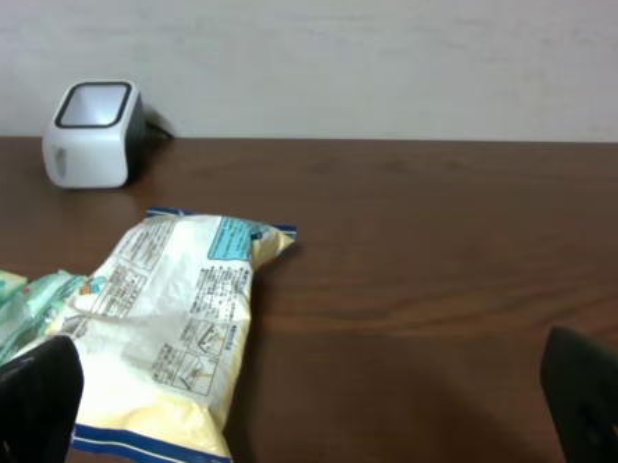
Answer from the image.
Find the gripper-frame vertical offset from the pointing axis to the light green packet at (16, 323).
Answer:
Down 10.7 centimeters
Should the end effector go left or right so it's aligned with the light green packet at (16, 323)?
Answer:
Left
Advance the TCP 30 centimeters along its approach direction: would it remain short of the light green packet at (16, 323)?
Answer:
No
